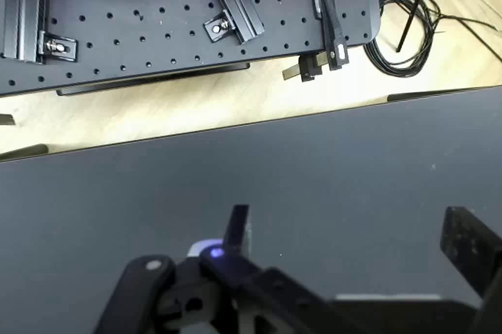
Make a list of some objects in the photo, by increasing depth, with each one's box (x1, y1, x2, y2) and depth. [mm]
black metal clamp: [2, 0, 78, 63]; 352 mm
black metal clamp: [203, 0, 265, 44]; 411 mm

